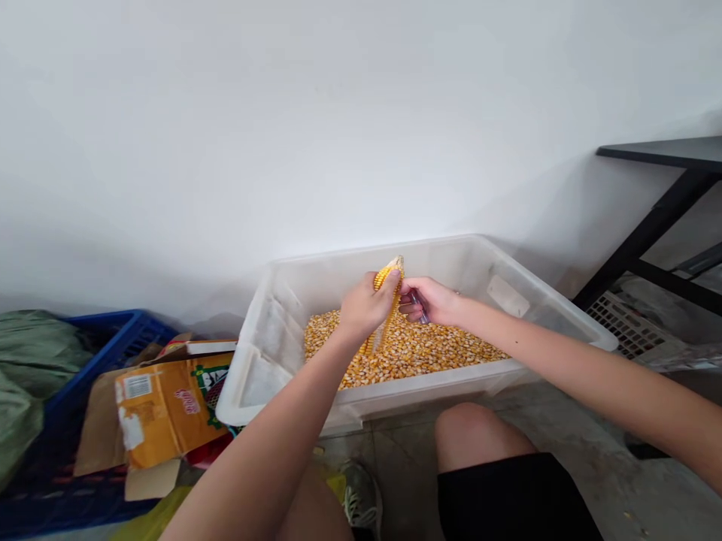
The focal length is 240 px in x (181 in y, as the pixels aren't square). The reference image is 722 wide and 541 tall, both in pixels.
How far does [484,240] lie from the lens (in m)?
0.499

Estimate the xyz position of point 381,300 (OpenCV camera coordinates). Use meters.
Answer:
(0.029, 0.053, 0.315)

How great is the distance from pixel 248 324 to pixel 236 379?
0.106m

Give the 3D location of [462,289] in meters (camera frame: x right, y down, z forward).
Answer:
(0.302, 0.077, 0.681)

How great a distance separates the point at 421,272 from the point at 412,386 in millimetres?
405

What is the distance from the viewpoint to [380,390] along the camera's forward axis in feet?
0.883

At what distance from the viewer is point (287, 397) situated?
0.231 m

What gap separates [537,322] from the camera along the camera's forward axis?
0.392m

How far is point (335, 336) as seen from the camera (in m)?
0.275

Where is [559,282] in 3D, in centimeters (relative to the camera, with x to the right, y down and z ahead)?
(70.4, 5.5, 77.8)

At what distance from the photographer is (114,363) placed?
59.8 cm

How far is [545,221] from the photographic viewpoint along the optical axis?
0.636 meters

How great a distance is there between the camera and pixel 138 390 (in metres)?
0.467

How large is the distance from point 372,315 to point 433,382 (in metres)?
0.122

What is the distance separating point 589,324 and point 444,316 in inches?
8.03

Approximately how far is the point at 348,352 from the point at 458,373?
13.4 cm

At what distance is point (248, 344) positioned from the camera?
0.353 metres

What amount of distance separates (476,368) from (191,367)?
59.9 centimetres
